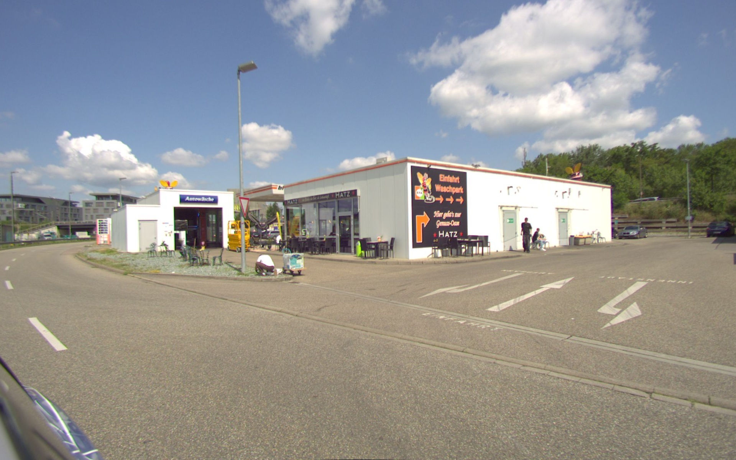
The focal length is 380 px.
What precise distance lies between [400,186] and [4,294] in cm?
1359

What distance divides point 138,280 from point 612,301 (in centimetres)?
1394

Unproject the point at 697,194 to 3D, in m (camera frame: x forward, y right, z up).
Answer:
(44.14, 38.67, 3.79)

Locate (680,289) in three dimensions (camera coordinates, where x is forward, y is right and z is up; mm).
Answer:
(8191, 6816, -1272)

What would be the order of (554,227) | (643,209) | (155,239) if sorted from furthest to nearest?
(643,209) > (155,239) > (554,227)

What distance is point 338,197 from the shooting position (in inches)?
811

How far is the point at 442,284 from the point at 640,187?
70001mm

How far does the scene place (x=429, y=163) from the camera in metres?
17.7

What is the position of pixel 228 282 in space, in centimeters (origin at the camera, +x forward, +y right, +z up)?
(1209, -423, -166)

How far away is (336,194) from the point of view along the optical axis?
20.8 m

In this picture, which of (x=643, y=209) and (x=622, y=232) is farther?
(x=643, y=209)

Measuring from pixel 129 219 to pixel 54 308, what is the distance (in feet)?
69.6

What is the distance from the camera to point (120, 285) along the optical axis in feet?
38.7

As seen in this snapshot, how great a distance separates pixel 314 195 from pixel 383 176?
6390 mm

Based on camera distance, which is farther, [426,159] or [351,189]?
[351,189]

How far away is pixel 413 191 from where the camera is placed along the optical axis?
1683 centimetres

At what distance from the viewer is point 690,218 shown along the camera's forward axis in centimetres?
3698

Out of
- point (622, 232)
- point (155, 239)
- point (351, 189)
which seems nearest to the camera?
point (351, 189)

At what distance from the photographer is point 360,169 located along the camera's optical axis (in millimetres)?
19357

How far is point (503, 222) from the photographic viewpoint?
69.7 ft

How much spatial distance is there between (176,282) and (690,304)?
1303 cm

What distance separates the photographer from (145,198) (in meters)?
32.5
